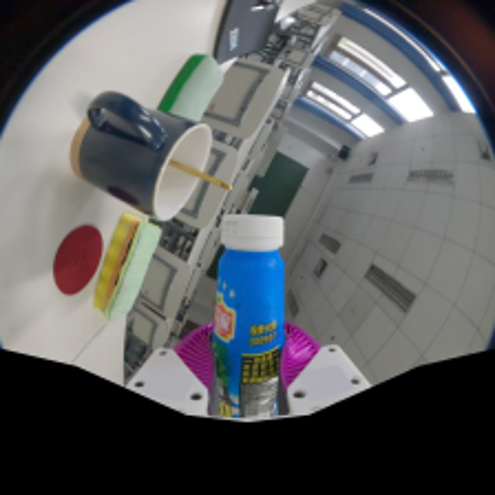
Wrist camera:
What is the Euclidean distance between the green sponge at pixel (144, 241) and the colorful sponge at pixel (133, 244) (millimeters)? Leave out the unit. 24
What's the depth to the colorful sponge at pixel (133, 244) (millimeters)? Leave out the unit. 229
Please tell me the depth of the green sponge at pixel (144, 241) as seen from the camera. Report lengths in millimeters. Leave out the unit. 252
